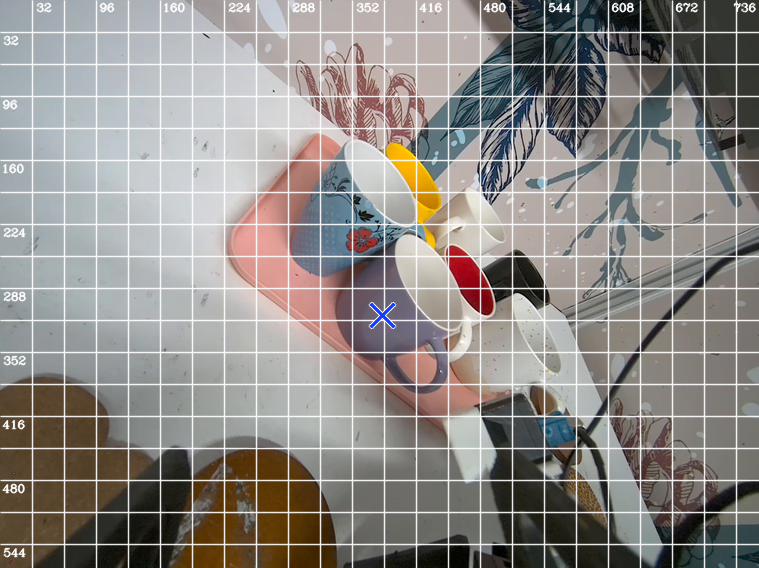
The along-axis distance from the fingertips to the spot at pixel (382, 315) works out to 15.9 centimetres.
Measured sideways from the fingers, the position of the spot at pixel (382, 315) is 3.9 centimetres to the right.
